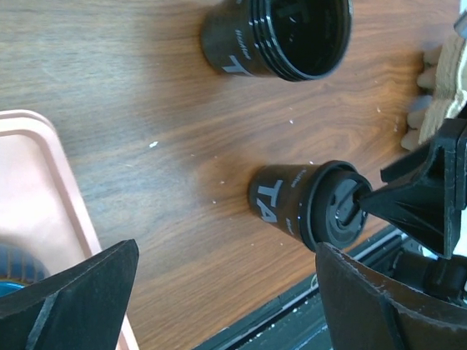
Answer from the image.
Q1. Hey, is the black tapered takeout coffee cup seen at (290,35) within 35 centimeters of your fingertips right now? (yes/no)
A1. Yes

